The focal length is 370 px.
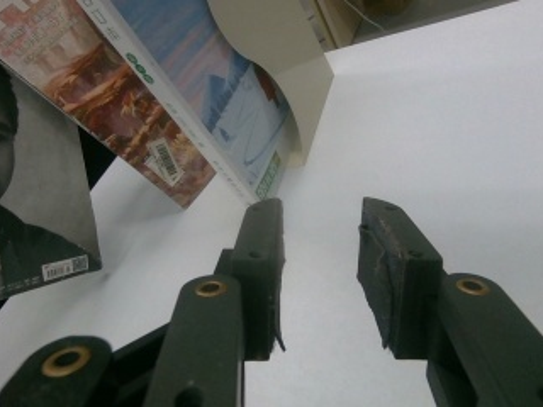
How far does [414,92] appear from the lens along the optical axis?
316 mm

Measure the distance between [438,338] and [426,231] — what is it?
0.173m

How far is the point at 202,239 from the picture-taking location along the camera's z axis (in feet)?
1.112

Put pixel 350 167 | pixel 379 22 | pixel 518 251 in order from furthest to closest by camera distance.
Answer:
pixel 379 22 > pixel 350 167 > pixel 518 251

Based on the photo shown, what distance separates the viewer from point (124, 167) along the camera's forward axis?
52.3cm

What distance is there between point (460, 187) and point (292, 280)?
0.424 ft

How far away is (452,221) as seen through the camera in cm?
22.5

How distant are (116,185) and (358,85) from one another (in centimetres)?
33.9

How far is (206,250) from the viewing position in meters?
0.328

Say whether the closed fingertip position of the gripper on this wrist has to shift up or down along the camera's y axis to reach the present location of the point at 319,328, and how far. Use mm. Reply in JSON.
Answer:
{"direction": "down", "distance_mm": 71}

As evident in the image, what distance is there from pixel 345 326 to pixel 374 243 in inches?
5.63

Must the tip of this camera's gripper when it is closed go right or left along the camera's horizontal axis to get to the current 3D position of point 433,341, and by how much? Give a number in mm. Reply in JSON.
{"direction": "right", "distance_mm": 19}

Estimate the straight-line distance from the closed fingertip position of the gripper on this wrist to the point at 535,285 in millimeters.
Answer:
144

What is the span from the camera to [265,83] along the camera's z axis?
0.303 metres

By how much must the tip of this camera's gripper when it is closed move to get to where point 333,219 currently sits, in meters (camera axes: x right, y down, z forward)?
(0.033, 0.005, 0.163)

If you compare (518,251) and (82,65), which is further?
(82,65)

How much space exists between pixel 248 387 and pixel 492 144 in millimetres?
226

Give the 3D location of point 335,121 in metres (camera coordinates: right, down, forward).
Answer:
(0.061, -0.078, 0.348)

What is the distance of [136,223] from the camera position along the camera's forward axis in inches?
16.40

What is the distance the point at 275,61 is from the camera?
300 mm

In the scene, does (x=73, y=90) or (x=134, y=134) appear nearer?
(x=73, y=90)

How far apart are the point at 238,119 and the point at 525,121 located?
0.658 ft

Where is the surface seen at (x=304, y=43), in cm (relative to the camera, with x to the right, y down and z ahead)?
(3.2, -15.3, 35.0)

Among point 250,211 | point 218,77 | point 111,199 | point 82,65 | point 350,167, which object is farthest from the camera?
point 111,199

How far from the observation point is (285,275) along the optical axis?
265 mm

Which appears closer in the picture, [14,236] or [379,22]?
[14,236]

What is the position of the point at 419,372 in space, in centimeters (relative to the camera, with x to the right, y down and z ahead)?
(7.6, 8.6, 18.4)
